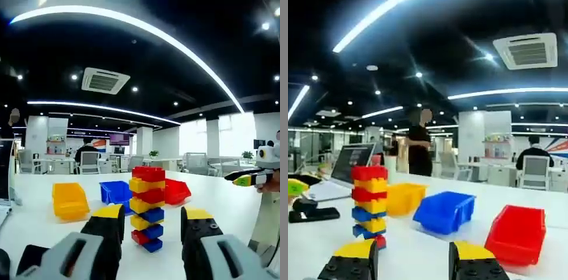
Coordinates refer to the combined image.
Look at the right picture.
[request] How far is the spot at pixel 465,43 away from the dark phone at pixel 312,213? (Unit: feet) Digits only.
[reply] 9.6
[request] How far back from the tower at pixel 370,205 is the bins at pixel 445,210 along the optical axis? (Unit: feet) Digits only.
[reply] 0.8
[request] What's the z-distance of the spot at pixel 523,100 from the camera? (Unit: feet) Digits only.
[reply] 14.4
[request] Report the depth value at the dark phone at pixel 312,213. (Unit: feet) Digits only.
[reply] 1.3
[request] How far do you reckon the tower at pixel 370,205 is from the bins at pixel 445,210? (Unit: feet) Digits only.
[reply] 1.0
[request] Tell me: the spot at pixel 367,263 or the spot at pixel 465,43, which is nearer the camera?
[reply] spot at pixel 367,263
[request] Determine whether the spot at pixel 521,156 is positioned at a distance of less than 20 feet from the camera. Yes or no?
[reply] yes
